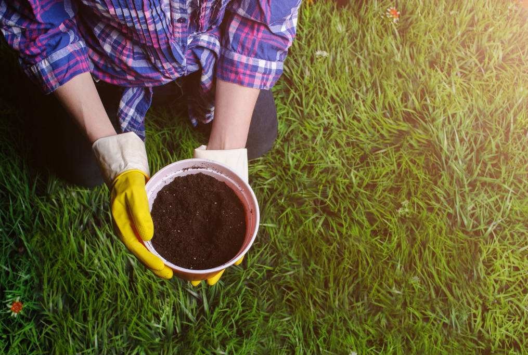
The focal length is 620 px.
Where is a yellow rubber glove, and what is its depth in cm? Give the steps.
Position in the image: (130, 194)
Edges: (114, 136), (159, 276)
Apparent span = √((159 − 114)² + (276 − 136)²) = 147 px
Physical span ≈ 23.8 cm
Depth = focal length × physical span ÷ apparent span = 620 × 23.8 ÷ 147 = 100.4 cm
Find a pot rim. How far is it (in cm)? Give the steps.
Position in the image: (239, 182)
Edges: (201, 158), (215, 272)
Apparent span = √((215 − 201)² + (272 − 158)²) = 115 px
Physical span ≈ 18.4 cm
Depth = focal length × physical span ÷ apparent span = 620 × 18.4 ÷ 115 = 99.2 cm
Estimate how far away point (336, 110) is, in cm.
143.5
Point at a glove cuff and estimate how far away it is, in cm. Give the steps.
Position in the image: (120, 155)
Edges: (97, 158), (146, 152)
Apparent span = √((146 − 97)² + (158 − 152)²) = 49 px
Physical span ≈ 8.3 cm
Depth = focal length × physical span ÷ apparent span = 620 × 8.3 ÷ 49 = 105.0 cm
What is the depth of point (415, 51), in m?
1.466
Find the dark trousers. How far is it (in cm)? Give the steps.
Position in the image: (77, 149)
Edges: (31, 137), (276, 120)
Apparent span = √((276 − 31)² + (137 − 120)²) = 246 px
Physical span ≈ 50.1 cm
Depth = focal length × physical span ÷ apparent span = 620 × 50.1 ÷ 246 = 126.3 cm
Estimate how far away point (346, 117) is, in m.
1.422
